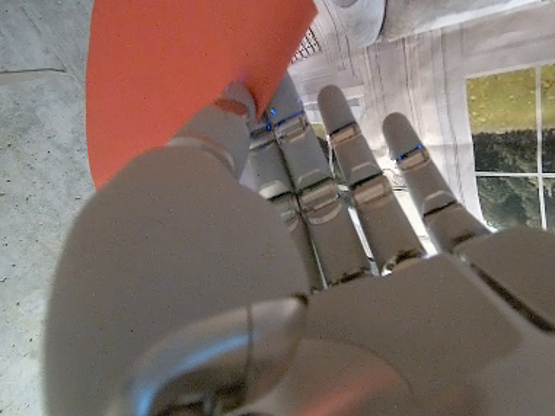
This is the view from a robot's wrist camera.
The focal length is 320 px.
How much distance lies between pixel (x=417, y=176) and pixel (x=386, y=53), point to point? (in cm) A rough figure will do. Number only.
40
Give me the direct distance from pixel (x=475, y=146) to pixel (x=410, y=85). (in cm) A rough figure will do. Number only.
12
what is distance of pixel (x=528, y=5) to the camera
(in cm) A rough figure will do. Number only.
34
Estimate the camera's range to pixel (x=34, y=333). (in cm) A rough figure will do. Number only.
77
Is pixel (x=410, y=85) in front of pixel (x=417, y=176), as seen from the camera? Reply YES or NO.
NO
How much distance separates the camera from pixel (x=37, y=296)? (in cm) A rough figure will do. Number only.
76
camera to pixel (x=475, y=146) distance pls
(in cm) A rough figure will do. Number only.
43
